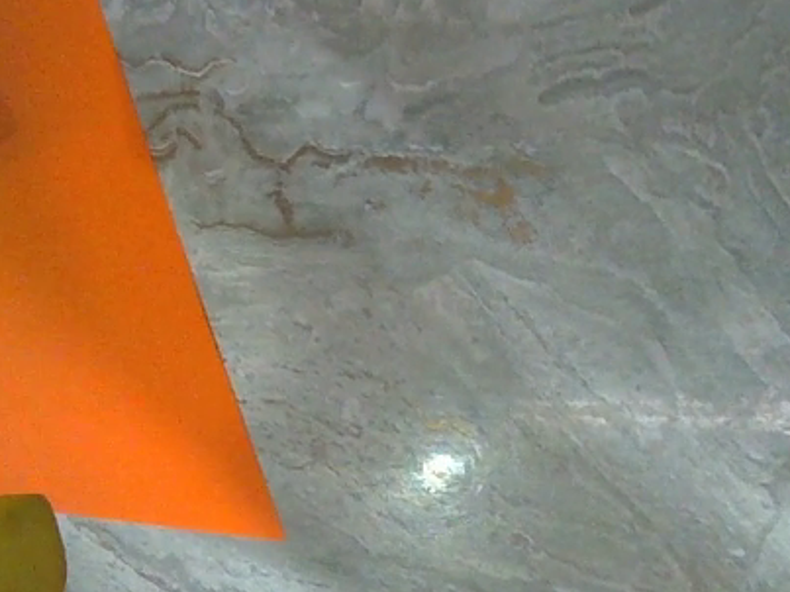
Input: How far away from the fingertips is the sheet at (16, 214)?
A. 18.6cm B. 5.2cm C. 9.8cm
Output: A
